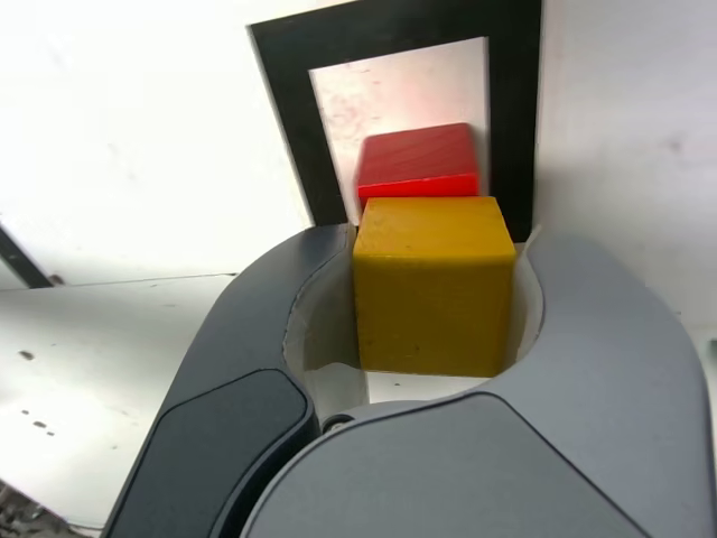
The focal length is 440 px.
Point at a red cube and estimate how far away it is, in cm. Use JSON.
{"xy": [418, 161], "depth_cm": 14.6}
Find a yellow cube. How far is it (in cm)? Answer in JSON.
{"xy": [434, 283], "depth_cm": 10.6}
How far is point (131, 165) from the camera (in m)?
0.195
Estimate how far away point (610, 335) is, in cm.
7.0
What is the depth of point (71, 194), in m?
0.210
